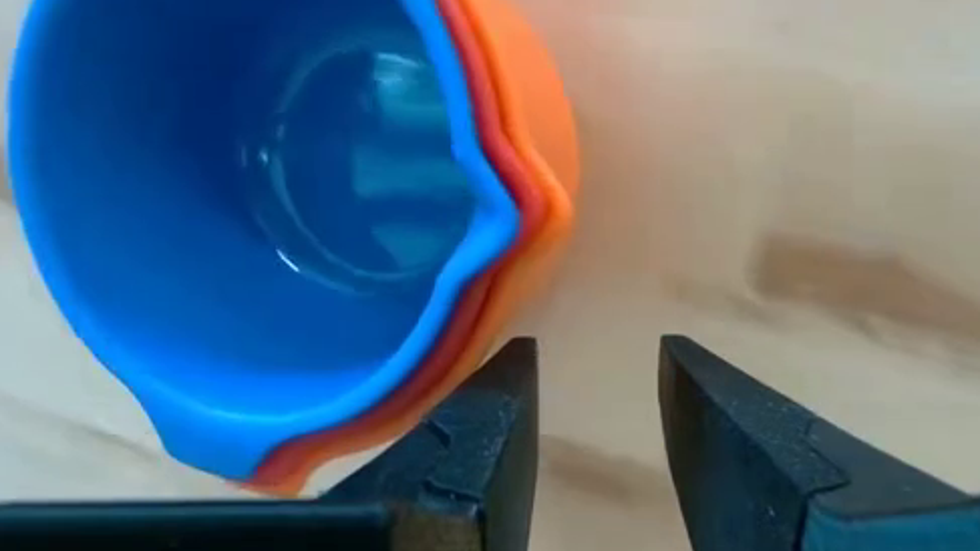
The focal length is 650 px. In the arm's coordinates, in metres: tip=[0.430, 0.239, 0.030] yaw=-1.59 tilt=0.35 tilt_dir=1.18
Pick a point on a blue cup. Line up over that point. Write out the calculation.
Blue cup: at (264, 206)
Going straight down, the gripper lands at: (643, 303)
Gap right in the image ≈ -0.086 m
Gap up in the image ≈ 0.018 m
Image right, in the arm's axes = (cos(yaw), sin(yaw)) = (cos(-1.59), sin(-1.59)) = (-0.019, -1.000)
Image up, in the arm's axes = (-sin(yaw), cos(yaw)) = (1.000, -0.019)
Move = gap right × image right + gap up × image up = -0.086 × (-0.019, -1.000) + 0.018 × (1.000, -0.019) = (0.020, 0.086) m
New position = tip + move = (0.430, 0.239) + (0.020, 0.086) = (0.450, 0.325) m
Distance to move = √(0.020² + 0.086²) = 0.088 m
Already lined up (within 0.02 m)? 0.088 ≥ 0.02, so no
